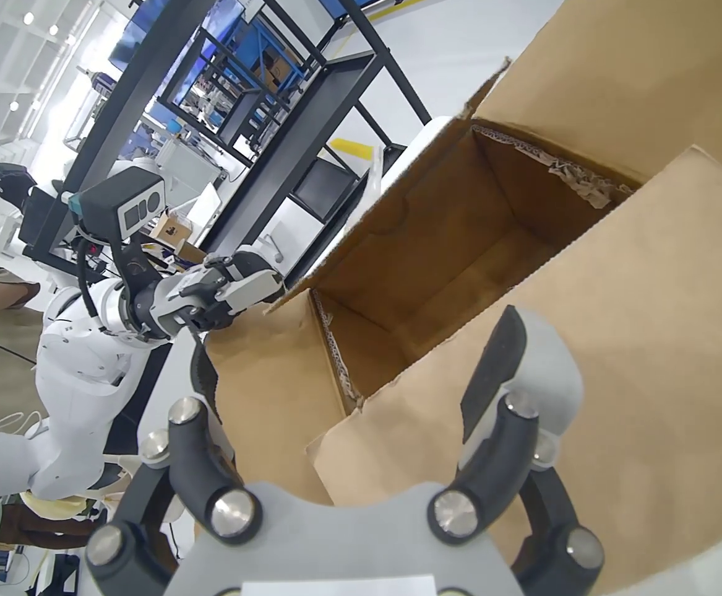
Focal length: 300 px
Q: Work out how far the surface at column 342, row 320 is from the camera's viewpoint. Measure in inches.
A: 13.6 inches
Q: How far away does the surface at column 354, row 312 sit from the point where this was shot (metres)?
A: 0.391 metres
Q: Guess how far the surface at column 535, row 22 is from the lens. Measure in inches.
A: 57.1 inches
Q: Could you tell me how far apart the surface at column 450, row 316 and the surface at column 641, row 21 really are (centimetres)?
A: 31.1 centimetres
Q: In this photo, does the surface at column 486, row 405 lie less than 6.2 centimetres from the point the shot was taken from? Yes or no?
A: no
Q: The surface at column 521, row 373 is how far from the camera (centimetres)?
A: 7.8 centimetres
